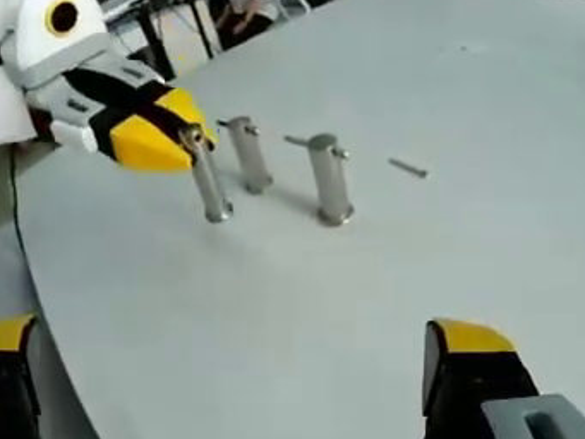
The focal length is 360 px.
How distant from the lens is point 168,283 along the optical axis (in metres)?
0.252

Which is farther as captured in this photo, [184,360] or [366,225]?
[366,225]

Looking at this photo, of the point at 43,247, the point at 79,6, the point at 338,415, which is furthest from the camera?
the point at 43,247

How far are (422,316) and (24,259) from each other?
370 millimetres

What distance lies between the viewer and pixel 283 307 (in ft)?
0.721

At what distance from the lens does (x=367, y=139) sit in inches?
13.27

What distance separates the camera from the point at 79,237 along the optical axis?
31.7cm

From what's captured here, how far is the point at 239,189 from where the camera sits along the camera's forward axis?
1.060ft

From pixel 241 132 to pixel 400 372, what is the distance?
20.3 cm

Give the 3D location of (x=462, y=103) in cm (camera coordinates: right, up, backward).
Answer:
(18.5, 11.2, -34.6)

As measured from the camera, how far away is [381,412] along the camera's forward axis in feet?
0.521

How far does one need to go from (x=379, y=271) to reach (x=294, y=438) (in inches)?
4.38

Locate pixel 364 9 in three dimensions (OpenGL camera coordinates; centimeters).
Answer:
(19.3, 48.2, -75.5)

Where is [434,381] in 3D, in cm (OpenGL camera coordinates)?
(4.0, -4.4, -8.7)

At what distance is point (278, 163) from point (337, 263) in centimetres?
13.7

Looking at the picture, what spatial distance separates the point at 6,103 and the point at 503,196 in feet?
1.289

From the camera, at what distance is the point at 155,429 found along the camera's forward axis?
16.7cm

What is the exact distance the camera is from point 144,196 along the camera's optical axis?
1.146ft

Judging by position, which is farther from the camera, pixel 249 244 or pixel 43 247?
pixel 43 247

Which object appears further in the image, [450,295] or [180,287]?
[180,287]

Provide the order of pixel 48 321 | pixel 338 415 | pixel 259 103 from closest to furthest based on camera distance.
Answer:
pixel 338 415 < pixel 48 321 < pixel 259 103

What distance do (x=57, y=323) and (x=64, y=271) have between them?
6.3 centimetres

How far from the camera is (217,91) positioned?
20.95 inches
